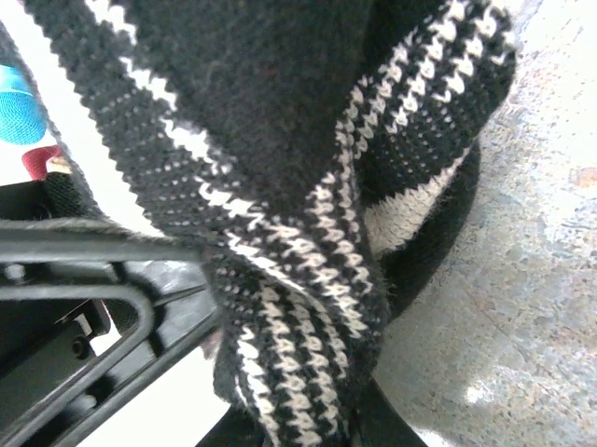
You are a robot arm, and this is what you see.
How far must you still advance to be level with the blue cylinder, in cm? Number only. 25.8
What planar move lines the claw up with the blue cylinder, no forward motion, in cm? left by 25.6, up by 1.6
